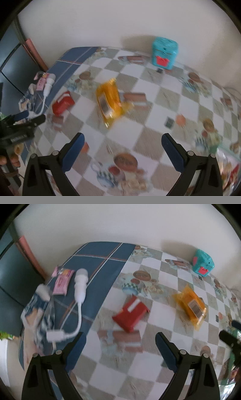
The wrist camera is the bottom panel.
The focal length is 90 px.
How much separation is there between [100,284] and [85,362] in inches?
8.08

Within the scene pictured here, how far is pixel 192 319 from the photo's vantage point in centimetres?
17.5

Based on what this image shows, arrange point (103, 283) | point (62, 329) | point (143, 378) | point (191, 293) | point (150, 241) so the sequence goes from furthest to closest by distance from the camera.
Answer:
point (150, 241), point (103, 283), point (62, 329), point (191, 293), point (143, 378)

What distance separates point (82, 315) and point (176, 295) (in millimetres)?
259

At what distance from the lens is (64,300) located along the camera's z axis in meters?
0.239

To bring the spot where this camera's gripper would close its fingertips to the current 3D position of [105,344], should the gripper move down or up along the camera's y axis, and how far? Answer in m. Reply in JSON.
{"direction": "down", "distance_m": 0.043}

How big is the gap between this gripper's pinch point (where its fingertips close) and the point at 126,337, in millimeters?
66

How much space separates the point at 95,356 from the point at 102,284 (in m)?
0.188

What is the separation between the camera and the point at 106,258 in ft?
1.013

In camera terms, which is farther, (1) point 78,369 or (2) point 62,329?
(2) point 62,329

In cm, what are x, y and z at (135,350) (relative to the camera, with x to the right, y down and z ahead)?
(3.2, 8.9, 17.5)

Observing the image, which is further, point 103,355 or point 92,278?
point 92,278

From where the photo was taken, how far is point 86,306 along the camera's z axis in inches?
8.88

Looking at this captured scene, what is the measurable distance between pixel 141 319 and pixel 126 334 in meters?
0.047

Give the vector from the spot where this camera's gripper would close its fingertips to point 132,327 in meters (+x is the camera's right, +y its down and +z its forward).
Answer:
(0.024, 0.004, 0.047)

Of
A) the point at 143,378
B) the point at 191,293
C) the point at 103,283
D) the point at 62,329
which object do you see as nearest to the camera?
the point at 143,378

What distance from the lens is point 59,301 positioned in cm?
23.9

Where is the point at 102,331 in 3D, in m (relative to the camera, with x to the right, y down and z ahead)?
(-0.040, 0.052, 0.197)

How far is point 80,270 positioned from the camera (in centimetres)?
23.9

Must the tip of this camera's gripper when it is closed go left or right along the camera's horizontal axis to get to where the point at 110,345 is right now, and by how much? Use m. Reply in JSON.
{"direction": "left", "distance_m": 0.020}

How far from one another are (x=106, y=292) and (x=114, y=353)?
0.495ft

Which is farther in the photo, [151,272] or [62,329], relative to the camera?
[151,272]

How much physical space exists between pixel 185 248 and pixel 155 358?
419 millimetres

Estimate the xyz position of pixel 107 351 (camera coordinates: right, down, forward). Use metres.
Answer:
(-0.027, 0.092, 0.178)

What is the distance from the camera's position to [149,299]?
8.78 inches

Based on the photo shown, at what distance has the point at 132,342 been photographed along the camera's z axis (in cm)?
18.3

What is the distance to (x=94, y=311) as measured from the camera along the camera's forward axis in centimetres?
21.9
